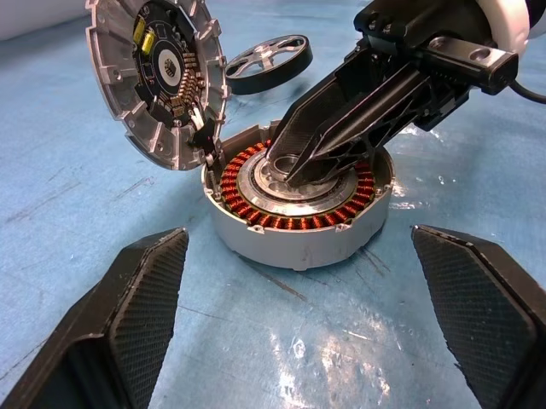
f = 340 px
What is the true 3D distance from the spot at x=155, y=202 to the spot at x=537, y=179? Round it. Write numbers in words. twenty-three centimetres
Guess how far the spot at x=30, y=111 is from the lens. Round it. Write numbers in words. twenty-nine centimetres
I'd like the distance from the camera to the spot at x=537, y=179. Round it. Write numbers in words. twenty centimetres
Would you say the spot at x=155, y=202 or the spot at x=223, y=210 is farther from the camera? the spot at x=155, y=202
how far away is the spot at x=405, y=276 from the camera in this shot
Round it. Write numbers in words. fifteen centimetres
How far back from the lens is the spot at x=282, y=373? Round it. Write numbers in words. twelve centimetres
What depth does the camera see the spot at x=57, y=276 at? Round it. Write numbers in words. sixteen centimetres
